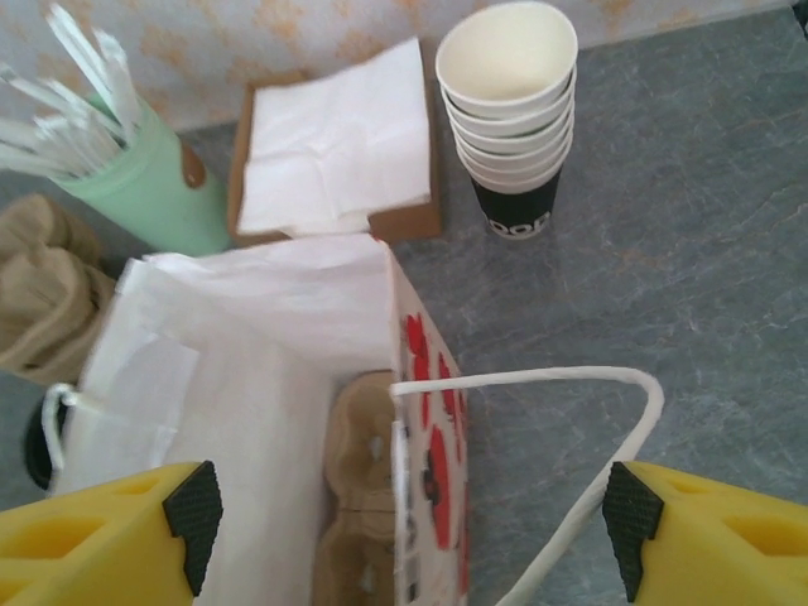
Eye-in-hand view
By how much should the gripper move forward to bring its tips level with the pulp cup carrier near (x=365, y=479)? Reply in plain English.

About 8.3 inches, forward only.

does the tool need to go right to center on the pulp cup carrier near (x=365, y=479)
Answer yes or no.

No.

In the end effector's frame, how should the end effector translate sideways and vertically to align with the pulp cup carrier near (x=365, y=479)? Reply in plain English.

It's 1.3 inches to the left and 8.6 inches down in the gripper's frame.

